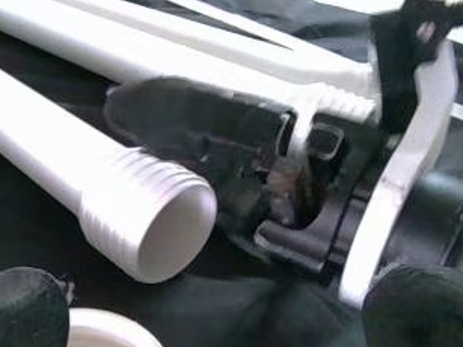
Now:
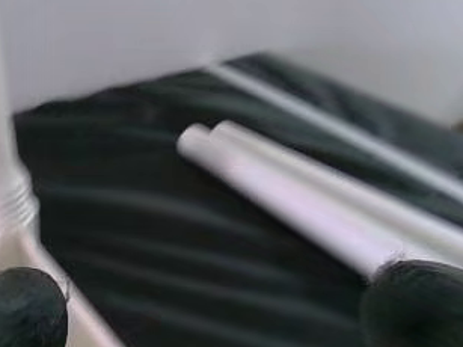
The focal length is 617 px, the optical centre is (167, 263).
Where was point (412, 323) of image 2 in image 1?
on the gripper
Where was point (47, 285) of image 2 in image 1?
on the gripper
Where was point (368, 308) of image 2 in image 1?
on the gripper
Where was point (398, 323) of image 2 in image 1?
on the gripper
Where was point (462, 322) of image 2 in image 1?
on the gripper
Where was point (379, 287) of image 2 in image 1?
on the gripper
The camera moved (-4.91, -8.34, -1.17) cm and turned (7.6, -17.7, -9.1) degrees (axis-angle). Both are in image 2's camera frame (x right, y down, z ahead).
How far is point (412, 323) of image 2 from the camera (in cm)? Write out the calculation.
Match in image 1: it moves with the camera, so can't triangulate
Depth ≈ 8.3 cm
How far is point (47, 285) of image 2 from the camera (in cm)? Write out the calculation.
Match in image 1: it moves with the camera, so can't triangulate
Depth ≈ 9.2 cm
